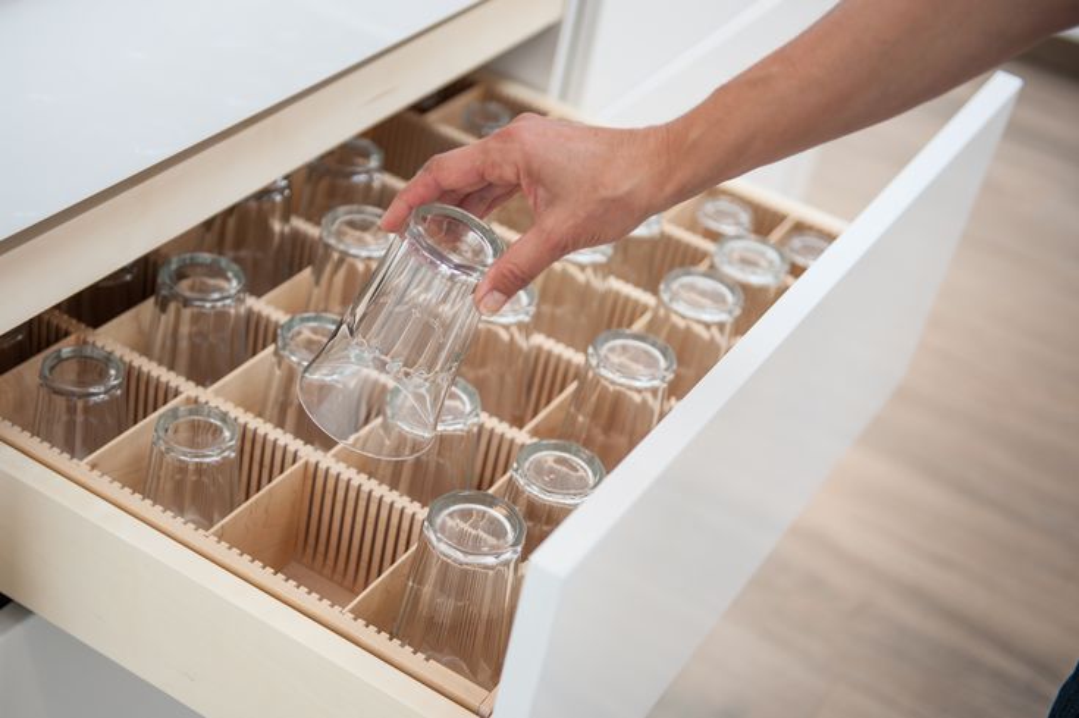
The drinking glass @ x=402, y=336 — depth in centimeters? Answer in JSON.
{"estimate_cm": 95.8}
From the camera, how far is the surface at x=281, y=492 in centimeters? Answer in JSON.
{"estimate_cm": 103.9}
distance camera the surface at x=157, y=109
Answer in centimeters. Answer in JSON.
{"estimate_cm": 100.8}
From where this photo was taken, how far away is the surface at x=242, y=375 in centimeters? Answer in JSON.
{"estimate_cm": 110.9}
